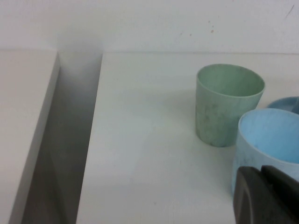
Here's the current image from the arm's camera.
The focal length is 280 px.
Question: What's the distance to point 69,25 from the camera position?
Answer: About 581 mm.

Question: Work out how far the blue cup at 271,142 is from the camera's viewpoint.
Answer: About 310 mm.

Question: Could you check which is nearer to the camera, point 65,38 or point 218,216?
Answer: Point 218,216.

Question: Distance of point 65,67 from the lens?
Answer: About 640 mm.

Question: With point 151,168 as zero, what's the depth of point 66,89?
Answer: About 333 mm.

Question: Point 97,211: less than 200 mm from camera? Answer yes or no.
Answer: No.

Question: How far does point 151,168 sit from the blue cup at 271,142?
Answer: About 137 mm.

